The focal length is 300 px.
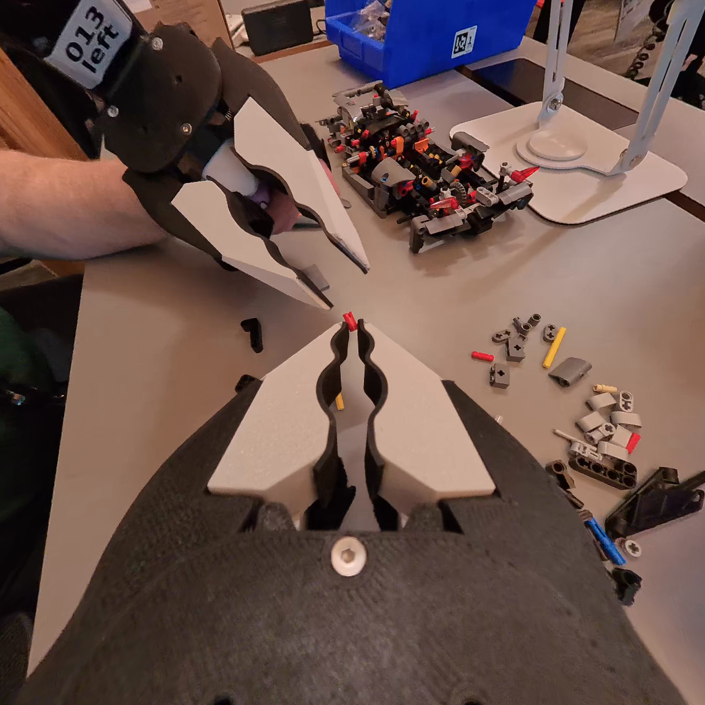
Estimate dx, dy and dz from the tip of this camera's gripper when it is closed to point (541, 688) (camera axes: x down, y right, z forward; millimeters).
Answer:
(57, 23, -115)

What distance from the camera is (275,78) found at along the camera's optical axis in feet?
1.768

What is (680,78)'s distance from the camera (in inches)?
60.00

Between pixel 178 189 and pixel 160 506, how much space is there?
166mm

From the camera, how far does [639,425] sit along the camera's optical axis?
18.5cm

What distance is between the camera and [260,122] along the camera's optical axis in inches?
5.93

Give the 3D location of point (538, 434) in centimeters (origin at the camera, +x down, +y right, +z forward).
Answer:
(5.4, 12.2, 19.4)

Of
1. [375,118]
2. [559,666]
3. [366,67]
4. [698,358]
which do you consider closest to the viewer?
[559,666]

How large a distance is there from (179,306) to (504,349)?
287 millimetres

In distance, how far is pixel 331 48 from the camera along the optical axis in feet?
1.939

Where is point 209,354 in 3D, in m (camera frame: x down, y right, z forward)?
(0.002, -0.120, 0.248)

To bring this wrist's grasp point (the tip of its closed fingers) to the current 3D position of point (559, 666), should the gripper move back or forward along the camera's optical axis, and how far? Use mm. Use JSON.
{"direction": "back", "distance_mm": 114}

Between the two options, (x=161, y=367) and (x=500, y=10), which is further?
(x=500, y=10)

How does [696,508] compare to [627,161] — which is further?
[627,161]

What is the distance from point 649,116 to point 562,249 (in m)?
0.127

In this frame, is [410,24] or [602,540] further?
[410,24]

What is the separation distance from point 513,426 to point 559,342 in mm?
77

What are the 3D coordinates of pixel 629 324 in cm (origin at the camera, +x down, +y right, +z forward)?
(-2.2, 21.5, 22.9)

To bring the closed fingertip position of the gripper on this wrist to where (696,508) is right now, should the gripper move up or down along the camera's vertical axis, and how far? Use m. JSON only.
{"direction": "down", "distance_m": 0.101}

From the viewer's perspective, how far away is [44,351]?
33.2cm

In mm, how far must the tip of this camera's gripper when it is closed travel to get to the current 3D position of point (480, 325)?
136

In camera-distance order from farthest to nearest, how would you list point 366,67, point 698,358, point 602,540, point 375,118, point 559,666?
1. point 366,67
2. point 375,118
3. point 698,358
4. point 602,540
5. point 559,666

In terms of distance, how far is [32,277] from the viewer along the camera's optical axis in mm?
775

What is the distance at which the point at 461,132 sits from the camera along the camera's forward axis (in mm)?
305

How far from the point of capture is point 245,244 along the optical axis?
6.24 inches

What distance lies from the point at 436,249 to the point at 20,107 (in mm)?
757
